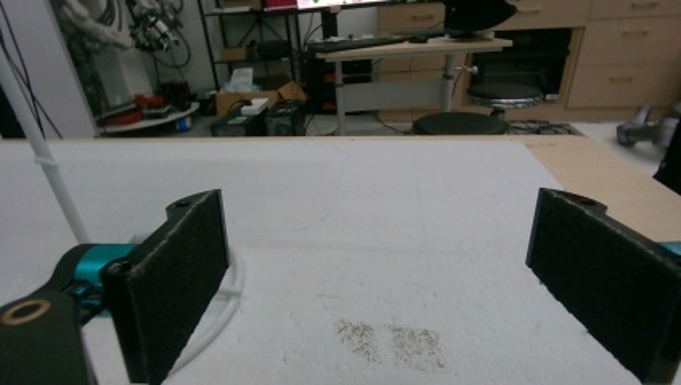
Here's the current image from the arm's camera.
- Say the depth of the spot at (x=633, y=100). Measure in meters.
- Around 2.35 meters.
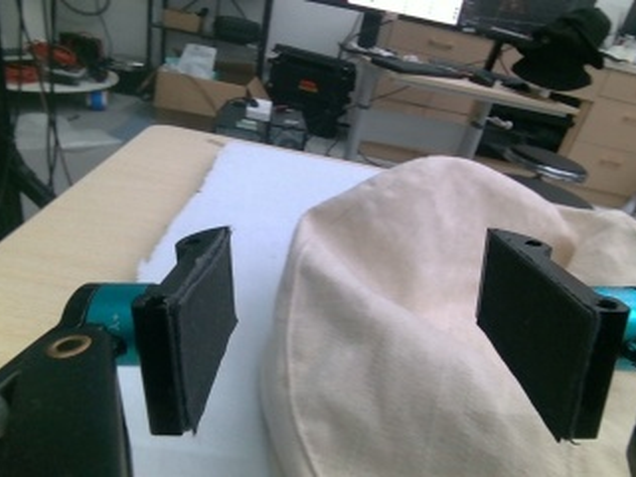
- Say the depth of the spot at (x=436, y=440). Measure in meters.
- Around 0.12 meters.
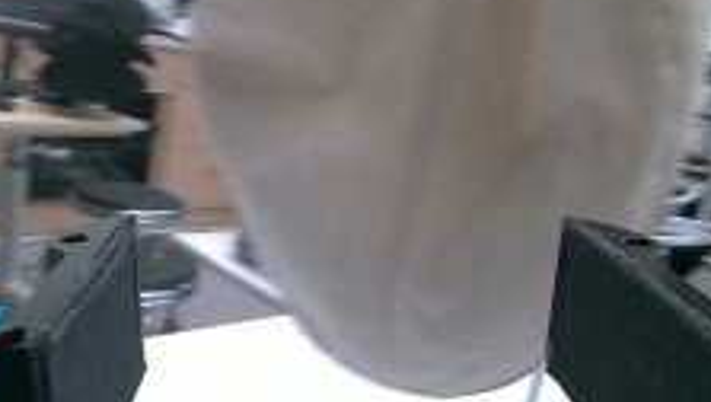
- Say the depth of the spot at (x=23, y=164). Measure in meters.
- Around 1.97 meters.
